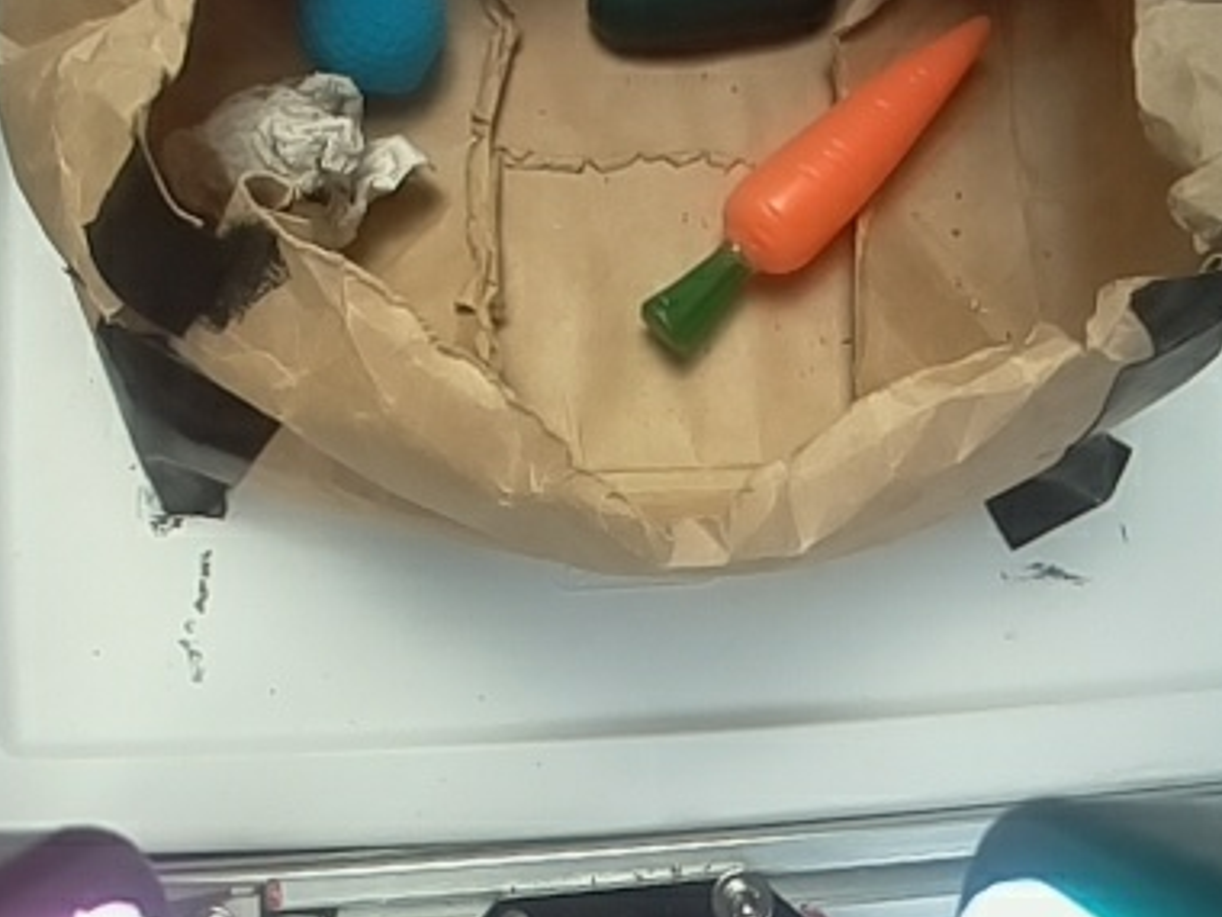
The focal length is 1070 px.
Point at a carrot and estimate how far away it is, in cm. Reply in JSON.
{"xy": [831, 175], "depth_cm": 28.0}
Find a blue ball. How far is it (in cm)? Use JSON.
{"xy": [374, 4], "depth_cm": 27.9}
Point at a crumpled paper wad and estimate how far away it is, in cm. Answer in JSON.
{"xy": [291, 146], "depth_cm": 27.4}
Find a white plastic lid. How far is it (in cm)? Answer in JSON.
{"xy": [609, 674], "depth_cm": 30.1}
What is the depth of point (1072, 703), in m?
0.298
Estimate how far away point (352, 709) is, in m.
0.303
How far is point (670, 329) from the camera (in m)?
0.286
